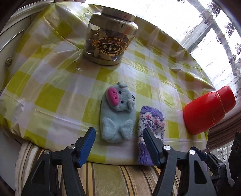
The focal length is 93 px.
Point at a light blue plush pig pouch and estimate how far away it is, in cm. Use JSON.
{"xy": [116, 114], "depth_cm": 18.5}
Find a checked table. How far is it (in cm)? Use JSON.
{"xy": [52, 90], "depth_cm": 16.4}
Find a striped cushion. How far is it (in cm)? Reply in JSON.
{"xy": [105, 177], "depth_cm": 11.3}
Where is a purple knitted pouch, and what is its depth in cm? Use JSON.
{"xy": [152, 119], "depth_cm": 18.5}
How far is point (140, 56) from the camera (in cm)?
38.4
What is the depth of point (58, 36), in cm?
19.2
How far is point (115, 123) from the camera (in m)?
0.17
